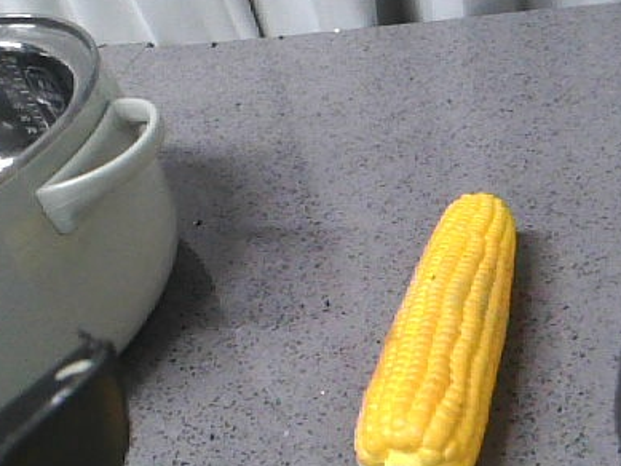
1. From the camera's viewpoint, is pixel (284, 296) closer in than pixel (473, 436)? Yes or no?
no
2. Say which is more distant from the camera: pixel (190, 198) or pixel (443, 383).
pixel (190, 198)
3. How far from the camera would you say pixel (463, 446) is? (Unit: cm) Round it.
30
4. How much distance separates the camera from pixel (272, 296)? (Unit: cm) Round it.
44
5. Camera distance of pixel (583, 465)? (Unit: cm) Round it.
31
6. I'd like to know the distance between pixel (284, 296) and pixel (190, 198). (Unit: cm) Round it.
13
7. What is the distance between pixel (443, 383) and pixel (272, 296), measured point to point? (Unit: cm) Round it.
15
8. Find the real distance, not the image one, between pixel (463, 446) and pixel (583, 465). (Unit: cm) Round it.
6
